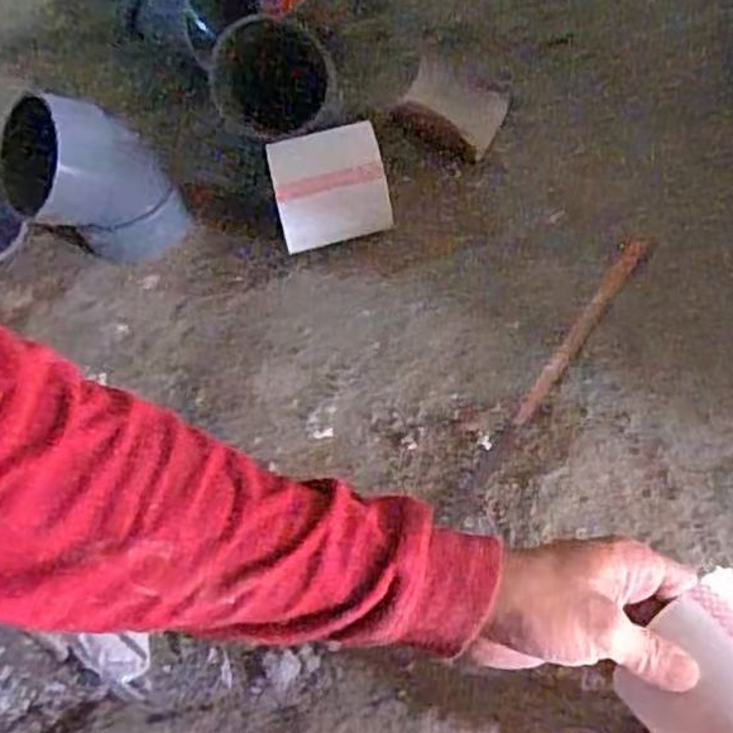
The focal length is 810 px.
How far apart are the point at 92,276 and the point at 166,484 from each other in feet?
1.370

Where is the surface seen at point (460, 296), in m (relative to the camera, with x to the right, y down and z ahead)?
(0.082, -0.060, 0.667)

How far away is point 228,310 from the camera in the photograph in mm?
691

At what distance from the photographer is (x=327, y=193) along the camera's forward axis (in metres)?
0.626

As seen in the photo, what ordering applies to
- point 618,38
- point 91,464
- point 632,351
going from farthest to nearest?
point 618,38 > point 632,351 > point 91,464

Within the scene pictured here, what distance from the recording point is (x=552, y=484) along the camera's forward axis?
56.5 centimetres

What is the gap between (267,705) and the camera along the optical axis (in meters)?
0.509

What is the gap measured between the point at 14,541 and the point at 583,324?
1.424ft

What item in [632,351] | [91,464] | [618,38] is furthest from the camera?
[618,38]

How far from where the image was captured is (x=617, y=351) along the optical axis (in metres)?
0.609

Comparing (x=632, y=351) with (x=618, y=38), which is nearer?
(x=632, y=351)

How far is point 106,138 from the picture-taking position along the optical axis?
0.677m

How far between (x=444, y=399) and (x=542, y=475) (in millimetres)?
94

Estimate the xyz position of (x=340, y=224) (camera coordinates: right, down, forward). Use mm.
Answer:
(-17, -117, 658)

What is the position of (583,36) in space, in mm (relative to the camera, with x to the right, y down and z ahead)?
(224, -340, 793)

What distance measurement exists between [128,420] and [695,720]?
0.981 ft

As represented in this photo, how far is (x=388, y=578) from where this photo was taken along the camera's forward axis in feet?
1.211

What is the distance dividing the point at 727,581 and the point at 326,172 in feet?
1.338

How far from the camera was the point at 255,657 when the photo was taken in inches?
21.06

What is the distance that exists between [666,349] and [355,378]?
241 millimetres

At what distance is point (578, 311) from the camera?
632 millimetres

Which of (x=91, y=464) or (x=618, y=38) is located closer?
(x=91, y=464)

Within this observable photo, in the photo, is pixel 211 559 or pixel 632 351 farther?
pixel 632 351
